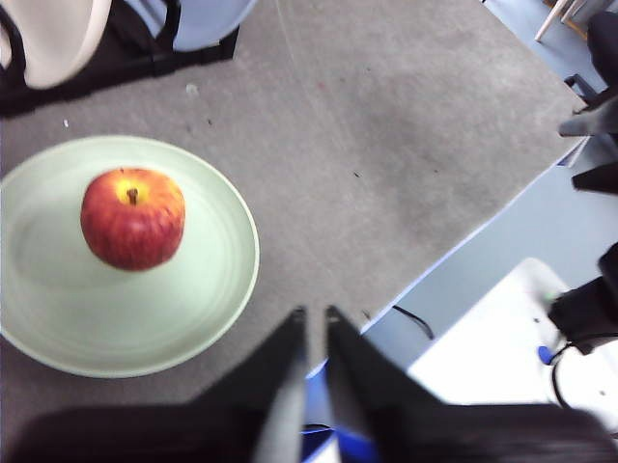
[request] Which is at less depth: the spot at pixel (168,96) or the spot at pixel (150,286)?
[reply] the spot at pixel (150,286)
[request] Give me the range from the camera to the apple at pixel (131,218). Roughly is fine.
[reply] approximately 296 mm
[request] Estimate how far from the lens the spot at pixel (558,223) is. Roughly is fine.
[reply] approximately 1779 mm
